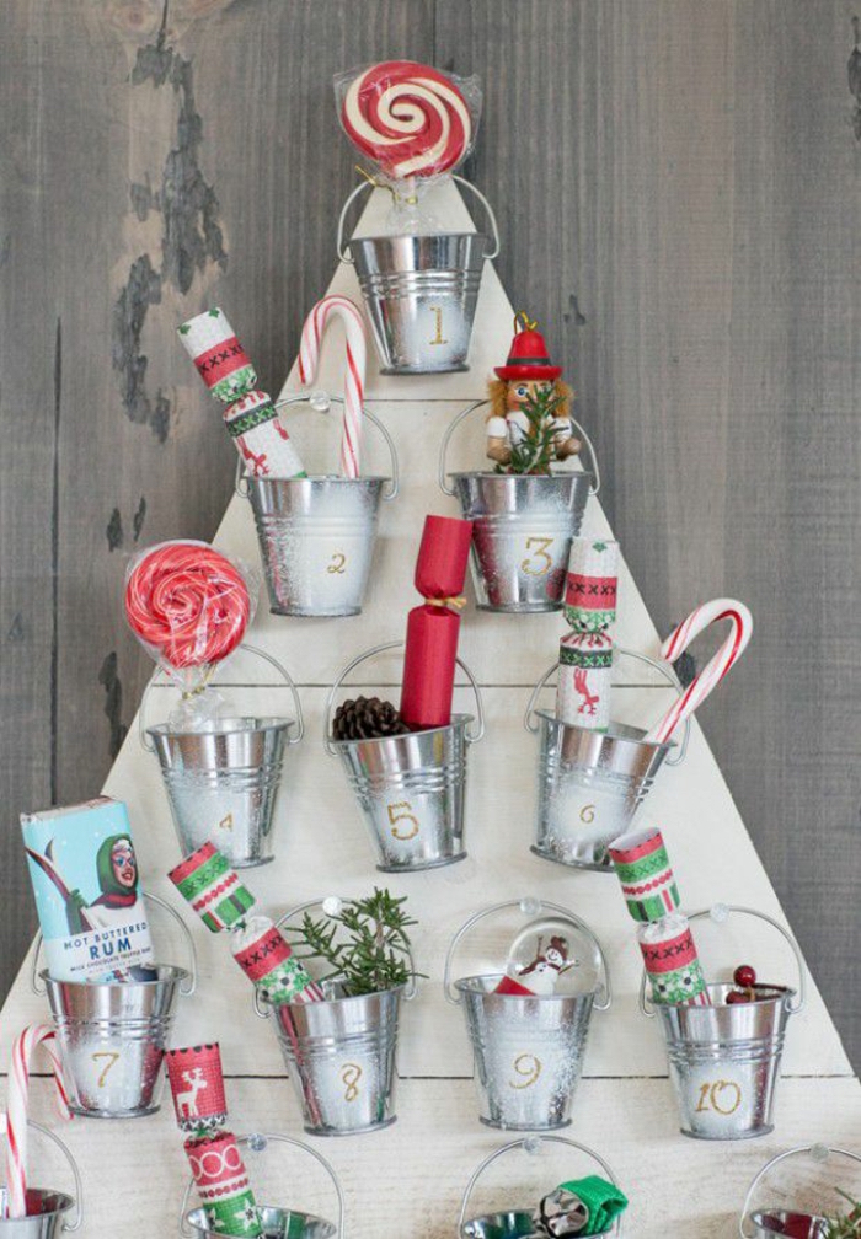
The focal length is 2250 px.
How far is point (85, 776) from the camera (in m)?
1.485
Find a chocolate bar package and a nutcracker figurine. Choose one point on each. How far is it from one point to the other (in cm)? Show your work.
Chocolate bar package: at (89, 892), depth ≈ 134.7 cm
Nutcracker figurine: at (529, 407), depth ≈ 134.3 cm
Difference in the image plane ≈ 39.2 cm
Depth difference = 134.7 − 134.3 = 0.4 cm
Straight-line distance = √(difference in the image plane² + depth difference²) = √(39.2² + 0.4²) = 39.2 cm
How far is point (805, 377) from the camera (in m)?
1.466
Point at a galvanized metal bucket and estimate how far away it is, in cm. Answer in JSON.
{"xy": [341, 1054], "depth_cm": 131.0}
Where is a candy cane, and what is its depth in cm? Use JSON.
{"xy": [351, 369], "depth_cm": 137.5}
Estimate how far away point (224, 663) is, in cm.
140.1
